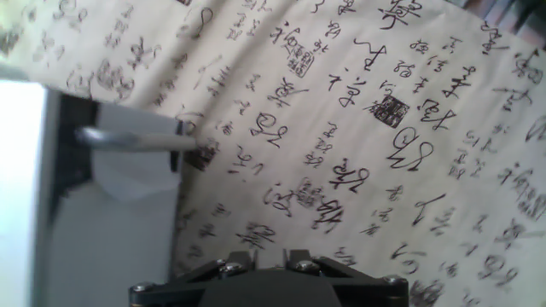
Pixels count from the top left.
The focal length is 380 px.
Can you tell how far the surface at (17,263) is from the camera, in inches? It's 8.5 in away.
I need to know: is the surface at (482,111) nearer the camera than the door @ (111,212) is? no
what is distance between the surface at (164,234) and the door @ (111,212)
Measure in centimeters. About 12.1 cm, straight-line.
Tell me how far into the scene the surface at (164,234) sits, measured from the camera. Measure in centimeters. I'd say 40.1 cm.
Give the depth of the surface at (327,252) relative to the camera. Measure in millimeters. About 456 mm.
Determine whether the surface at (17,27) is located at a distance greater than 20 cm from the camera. yes
